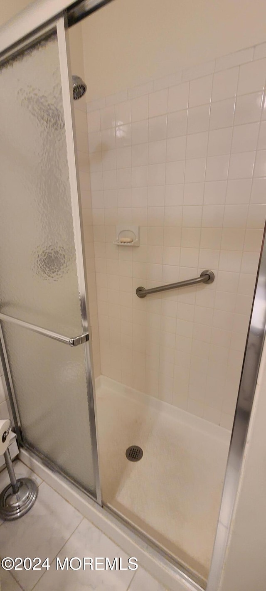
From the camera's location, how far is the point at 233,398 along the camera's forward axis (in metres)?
1.31

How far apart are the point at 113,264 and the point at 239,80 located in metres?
1.08

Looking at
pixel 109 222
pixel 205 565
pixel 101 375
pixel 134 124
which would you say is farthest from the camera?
pixel 101 375

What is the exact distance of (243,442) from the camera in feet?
1.56

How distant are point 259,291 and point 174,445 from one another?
136cm

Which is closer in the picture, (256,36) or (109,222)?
(256,36)

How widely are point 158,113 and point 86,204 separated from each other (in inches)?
25.0

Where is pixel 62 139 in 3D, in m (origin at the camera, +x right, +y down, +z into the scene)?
(-0.18, -0.41, 0.60)

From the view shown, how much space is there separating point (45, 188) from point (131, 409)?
5.02 feet

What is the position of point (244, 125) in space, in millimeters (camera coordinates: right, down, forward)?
(472, -718, 978)

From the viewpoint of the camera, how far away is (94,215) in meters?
1.55

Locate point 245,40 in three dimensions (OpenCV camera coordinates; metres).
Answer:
(0.44, -1.00, 0.91)

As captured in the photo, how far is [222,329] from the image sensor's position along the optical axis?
1.26 metres

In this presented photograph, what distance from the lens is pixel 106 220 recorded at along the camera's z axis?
1.50 metres

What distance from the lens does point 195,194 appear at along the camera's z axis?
1.16m

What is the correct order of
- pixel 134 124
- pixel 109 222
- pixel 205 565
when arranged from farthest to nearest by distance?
1. pixel 109 222
2. pixel 134 124
3. pixel 205 565

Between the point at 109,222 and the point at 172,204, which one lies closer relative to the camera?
the point at 172,204

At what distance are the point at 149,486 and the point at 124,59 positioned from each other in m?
2.21

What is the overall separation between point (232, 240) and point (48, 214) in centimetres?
85

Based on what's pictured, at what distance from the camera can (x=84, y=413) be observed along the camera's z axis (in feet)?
2.95

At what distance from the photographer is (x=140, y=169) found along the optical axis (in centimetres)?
129

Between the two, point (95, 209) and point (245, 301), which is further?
point (95, 209)

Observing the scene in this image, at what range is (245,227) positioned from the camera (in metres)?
1.08
